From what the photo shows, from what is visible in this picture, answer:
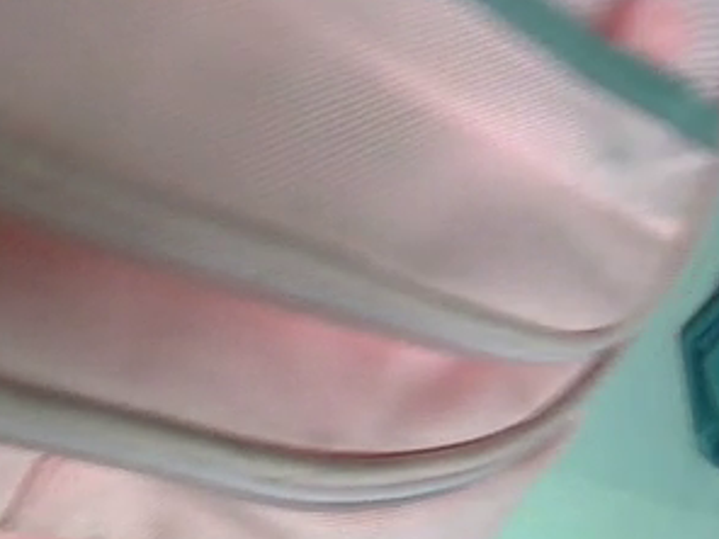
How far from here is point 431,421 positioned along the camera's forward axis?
0.173m

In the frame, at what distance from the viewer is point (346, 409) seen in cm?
15.9

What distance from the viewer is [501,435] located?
189 millimetres

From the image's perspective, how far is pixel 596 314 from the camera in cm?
18.2

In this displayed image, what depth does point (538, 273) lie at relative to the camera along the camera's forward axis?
0.556 feet

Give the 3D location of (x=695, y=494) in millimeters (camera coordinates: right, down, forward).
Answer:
(167, 113, 509)

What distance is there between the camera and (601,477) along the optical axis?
0.440 m

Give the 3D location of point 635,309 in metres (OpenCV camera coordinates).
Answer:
(0.051, 0.008, 0.191)

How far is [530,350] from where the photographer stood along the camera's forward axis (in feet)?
0.575

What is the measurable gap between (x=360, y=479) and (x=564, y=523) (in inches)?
11.02

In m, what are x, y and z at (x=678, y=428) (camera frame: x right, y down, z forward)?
(0.152, 0.077, 0.488)

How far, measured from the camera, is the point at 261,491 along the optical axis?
0.507 ft

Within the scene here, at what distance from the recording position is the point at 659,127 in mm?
183
